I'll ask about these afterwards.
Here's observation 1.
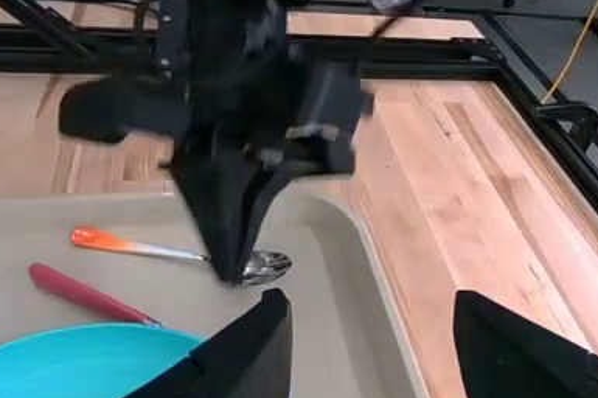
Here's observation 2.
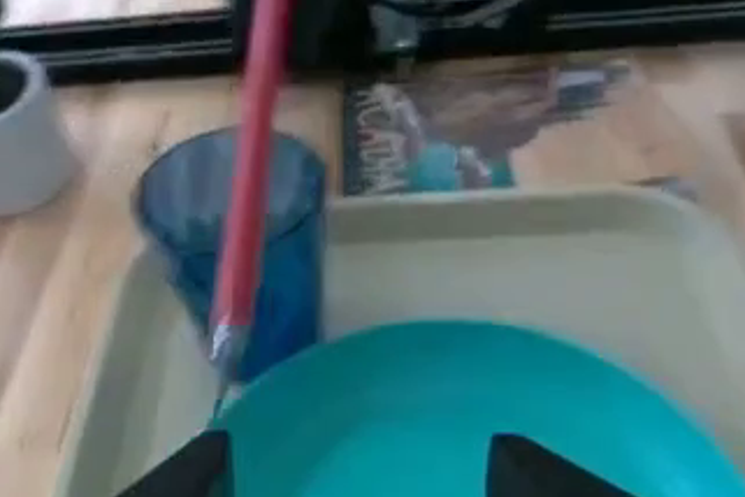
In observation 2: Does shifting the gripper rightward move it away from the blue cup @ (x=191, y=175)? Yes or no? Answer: yes
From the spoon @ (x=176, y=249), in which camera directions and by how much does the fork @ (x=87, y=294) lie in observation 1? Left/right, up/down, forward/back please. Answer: 4.6 cm to the left, then 2.9 cm down, then 5.0 cm back
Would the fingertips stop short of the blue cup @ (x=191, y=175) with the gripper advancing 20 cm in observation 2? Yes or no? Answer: yes
